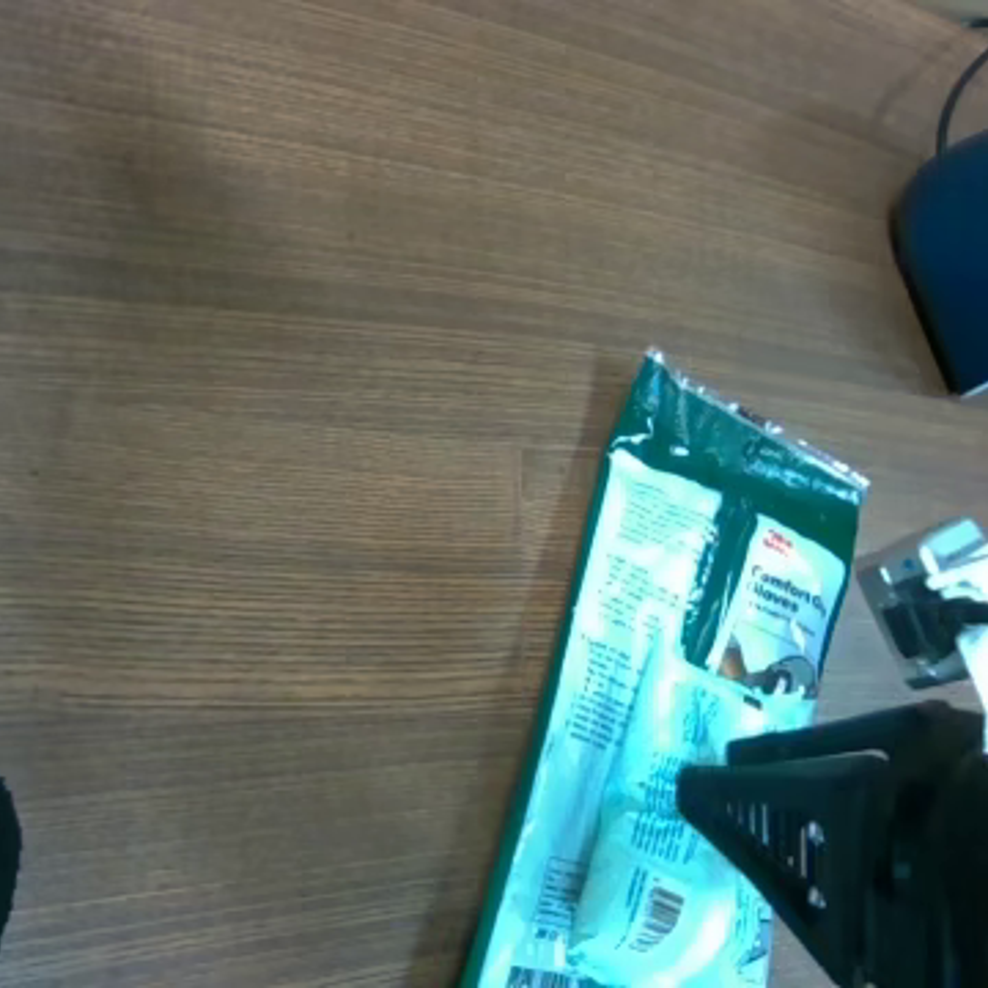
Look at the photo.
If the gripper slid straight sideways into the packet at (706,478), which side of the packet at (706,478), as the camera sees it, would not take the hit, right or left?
Right.

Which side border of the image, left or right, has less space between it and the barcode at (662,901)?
Right.

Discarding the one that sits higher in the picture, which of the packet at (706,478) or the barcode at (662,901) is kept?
The barcode.

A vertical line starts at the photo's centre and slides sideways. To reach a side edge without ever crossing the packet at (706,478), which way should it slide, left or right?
Left.

